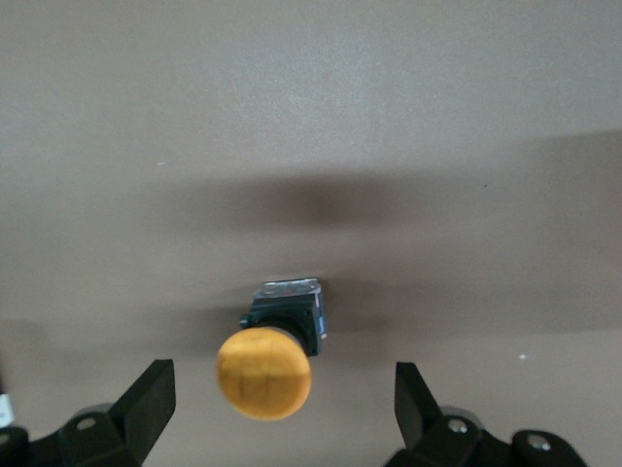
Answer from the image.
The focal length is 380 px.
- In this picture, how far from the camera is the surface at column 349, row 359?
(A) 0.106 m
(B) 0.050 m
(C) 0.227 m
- (C)
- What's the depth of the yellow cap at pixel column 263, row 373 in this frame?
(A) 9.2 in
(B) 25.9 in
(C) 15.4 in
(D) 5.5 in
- (D)
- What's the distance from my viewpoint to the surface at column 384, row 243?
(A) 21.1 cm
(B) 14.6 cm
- (A)
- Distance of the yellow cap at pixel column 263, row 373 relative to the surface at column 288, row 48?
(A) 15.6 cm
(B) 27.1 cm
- (A)
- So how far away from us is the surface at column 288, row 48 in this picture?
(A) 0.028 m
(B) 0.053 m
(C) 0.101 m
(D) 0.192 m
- (D)
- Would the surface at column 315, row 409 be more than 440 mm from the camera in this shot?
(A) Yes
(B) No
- (B)
